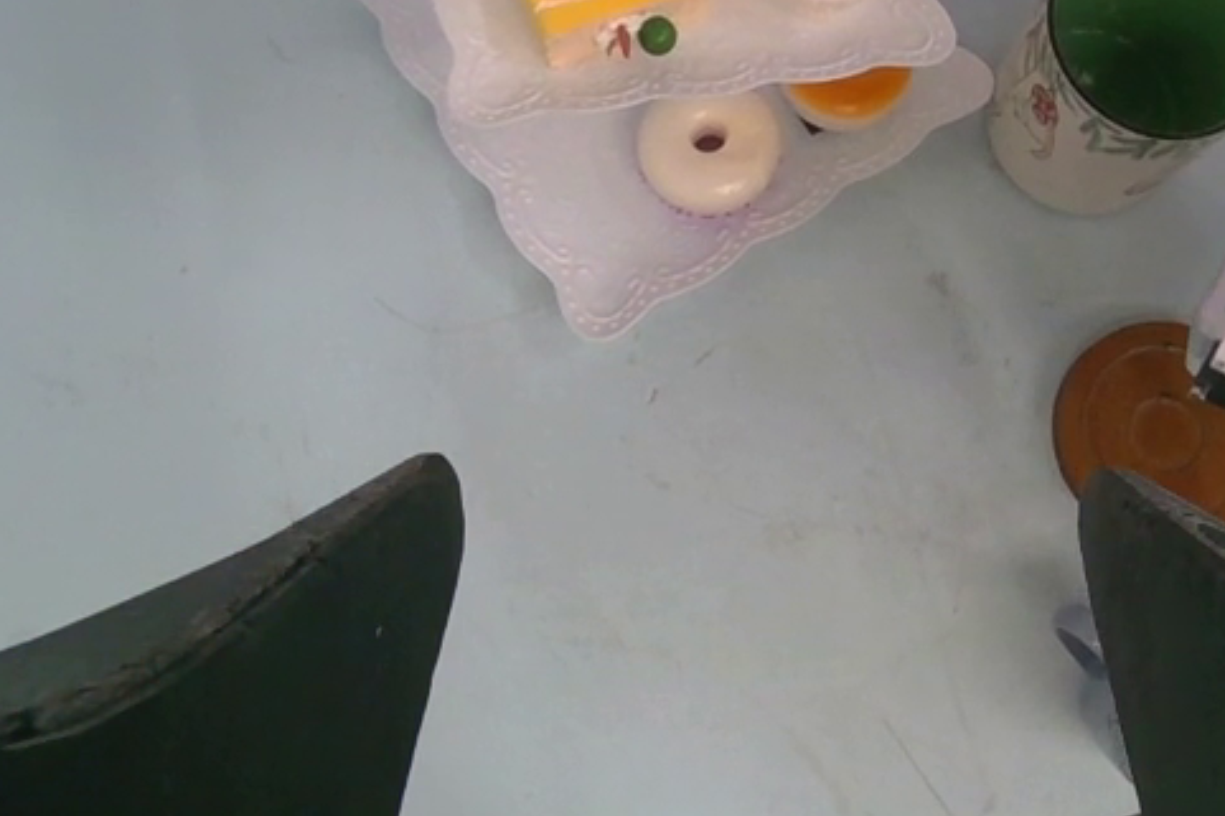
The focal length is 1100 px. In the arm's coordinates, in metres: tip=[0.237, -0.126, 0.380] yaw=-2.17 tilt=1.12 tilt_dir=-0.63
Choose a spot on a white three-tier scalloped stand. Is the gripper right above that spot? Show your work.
White three-tier scalloped stand: pixel (583, 258)
Where the gripper would land: (719, 589)
Offset right in the image ≈ -0.067 m
Offset up in the image ≈ 0.154 m
Image right, in the arm's axes = (cos(yaw), sin(yaw)) = (cos(-2.17), sin(-2.17)) = (-0.564, -0.826)
Image up, in the arm's axes = (-sin(yaw), cos(yaw)) = (0.826, -0.564)
Move = offset right × image right + offset up × image up = -0.067 × (-0.564, -0.826) + 0.154 × (0.826, -0.564) = (0.165, -0.032) m
Target = tip + move = (0.237, -0.126) + (0.165, -0.032) = (0.402, -0.158) m
Distance to move = √(0.165² + (-0.032)²) = 0.168 m
Lined up (within 0.02 m)? 0.168 ≥ 0.02, so no
